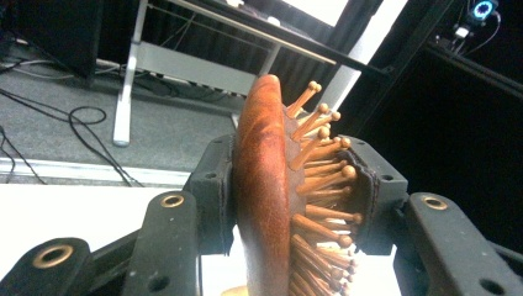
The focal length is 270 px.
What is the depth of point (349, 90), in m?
1.36
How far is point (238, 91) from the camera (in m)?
1.77
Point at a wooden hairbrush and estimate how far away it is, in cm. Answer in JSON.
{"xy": [278, 220], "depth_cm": 7.4}
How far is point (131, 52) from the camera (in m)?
1.35
